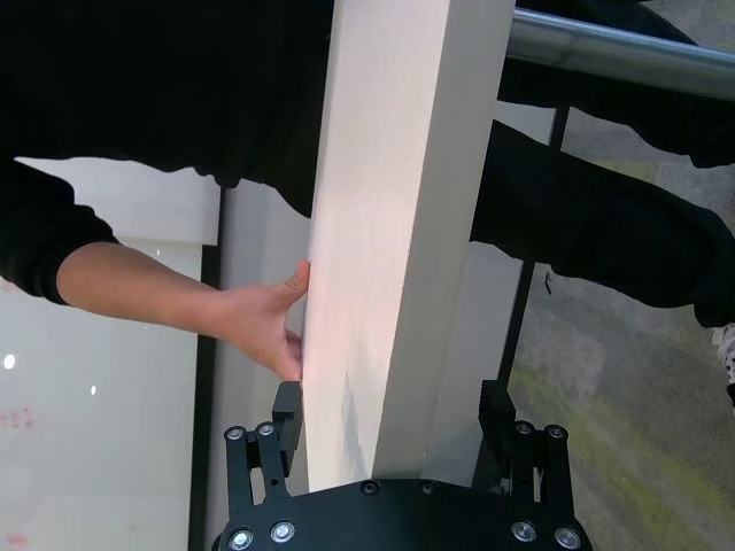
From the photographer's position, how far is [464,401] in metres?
1.70

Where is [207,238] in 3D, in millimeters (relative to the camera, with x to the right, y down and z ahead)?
(-453, -123, 1316)

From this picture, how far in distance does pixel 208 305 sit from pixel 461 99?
382mm

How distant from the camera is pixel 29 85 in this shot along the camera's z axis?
1.609 feet

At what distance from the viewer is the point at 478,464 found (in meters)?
1.77

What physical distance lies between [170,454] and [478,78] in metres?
1.67

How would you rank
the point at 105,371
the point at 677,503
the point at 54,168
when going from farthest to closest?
the point at 105,371 > the point at 54,168 > the point at 677,503

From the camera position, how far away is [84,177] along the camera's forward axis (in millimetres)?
1213

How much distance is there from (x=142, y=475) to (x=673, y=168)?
176.7 cm

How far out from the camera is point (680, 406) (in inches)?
36.37

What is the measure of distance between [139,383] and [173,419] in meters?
0.16

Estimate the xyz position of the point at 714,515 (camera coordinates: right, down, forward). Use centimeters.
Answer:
(66.0, 44.2, 83.8)

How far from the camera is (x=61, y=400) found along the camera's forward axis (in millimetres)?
1382

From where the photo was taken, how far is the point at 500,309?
1616 millimetres

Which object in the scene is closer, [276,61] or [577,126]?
[276,61]

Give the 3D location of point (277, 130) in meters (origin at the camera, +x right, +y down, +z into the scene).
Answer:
(-0.109, -0.193, 0.577)

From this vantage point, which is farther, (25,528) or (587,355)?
(25,528)

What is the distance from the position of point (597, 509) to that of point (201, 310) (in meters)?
1.17

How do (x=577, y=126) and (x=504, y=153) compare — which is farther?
(x=577, y=126)

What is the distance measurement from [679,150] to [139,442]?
1.63 m

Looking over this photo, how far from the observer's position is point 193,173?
1257mm

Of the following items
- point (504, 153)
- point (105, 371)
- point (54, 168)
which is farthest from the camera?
point (105, 371)

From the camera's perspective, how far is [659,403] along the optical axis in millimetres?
976
